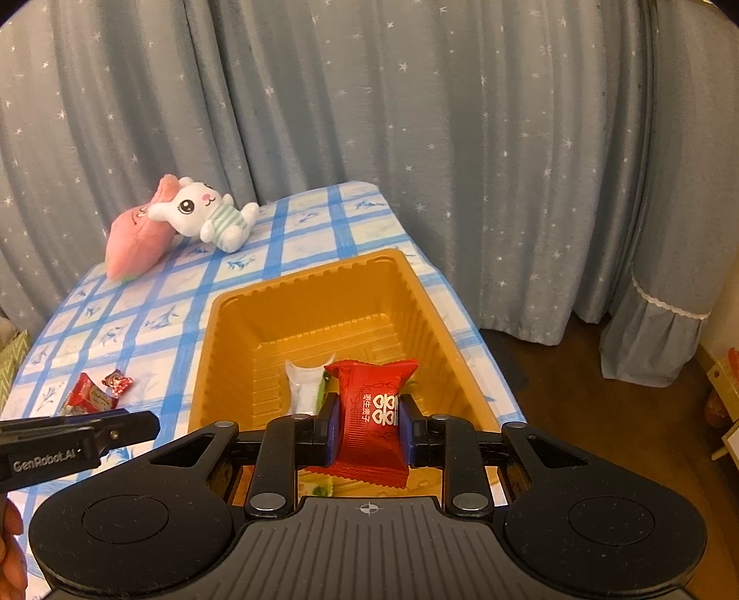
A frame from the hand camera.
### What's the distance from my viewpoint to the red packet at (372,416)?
Looks like 130 millimetres.

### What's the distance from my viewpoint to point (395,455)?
Looks like 129 millimetres.

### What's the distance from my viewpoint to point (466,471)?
Looks like 68 millimetres.

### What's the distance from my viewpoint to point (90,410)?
Looks like 308 millimetres.

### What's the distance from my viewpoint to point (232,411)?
Looks like 286 millimetres.

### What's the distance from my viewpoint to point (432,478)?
Looks like 225 millimetres.

